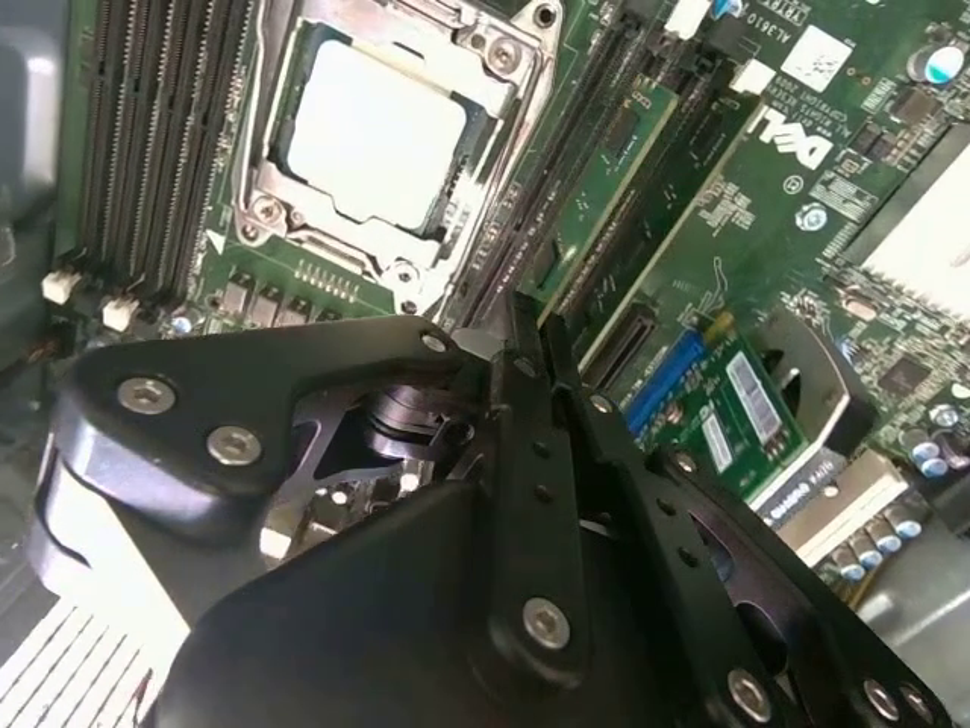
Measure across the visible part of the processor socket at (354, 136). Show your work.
Actual size ≈ 7.8 cm
Endpoints: (247, 120), (515, 161)
Size in the image = √((515 - 247)² + (161 - 120)²) = 271 px
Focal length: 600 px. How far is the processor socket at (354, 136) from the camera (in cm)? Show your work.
Distance from the camera = focal length × actual size / size in the image = 600 × 7.8 / 271 = 17.3 cm
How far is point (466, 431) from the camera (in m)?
0.12
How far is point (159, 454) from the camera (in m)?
0.07
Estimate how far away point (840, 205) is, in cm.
16.9
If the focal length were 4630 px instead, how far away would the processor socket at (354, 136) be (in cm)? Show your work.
Distance from the camera = focal length × actual size / size in the image = 4630 × 7.8 / 271 = 133.3 cm
